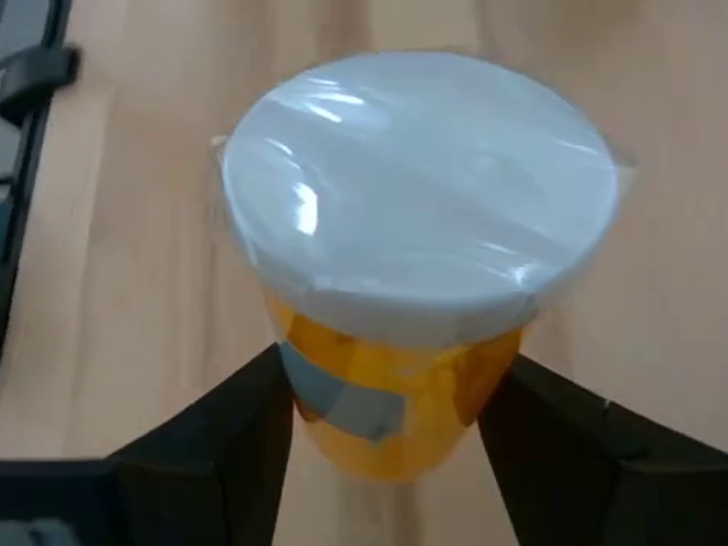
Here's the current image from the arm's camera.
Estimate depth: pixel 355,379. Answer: 6.5 centimetres, roughly.
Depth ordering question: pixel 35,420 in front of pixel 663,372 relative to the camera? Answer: no
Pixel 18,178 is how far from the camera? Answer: I'd estimate 24.9 centimetres.
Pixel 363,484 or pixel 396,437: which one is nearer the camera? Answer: Pixel 396,437 is the nearer one.
